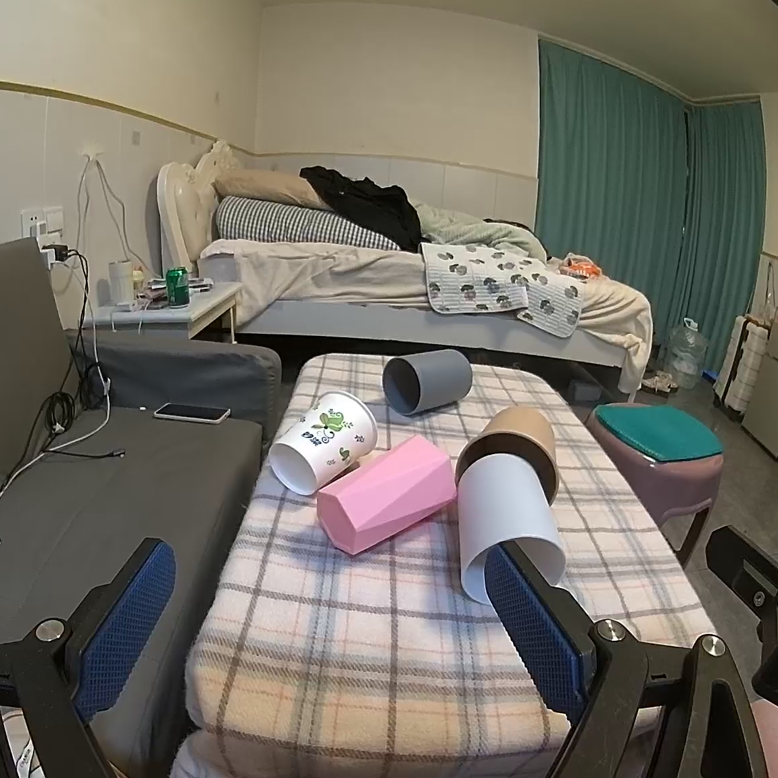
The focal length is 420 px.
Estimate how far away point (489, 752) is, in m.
0.164
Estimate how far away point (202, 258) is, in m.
1.521
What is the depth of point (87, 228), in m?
1.007
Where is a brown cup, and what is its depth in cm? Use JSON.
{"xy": [512, 441], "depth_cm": 30.5}
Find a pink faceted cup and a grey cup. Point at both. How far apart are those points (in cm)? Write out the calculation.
Pink faceted cup: pixel (385, 494), depth ≈ 28.9 cm
Grey cup: pixel (426, 379), depth ≈ 46.6 cm
Gap in the image plane ≈ 12.6 cm
Depth gap = 46.6 - 28.9 = 17.7 cm
Distance = √(gap in the image plane² + depth gap²) = √(12.6² + 17.7²) = 21.7 cm
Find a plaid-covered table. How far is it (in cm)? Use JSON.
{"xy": [379, 614], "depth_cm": 25.3}
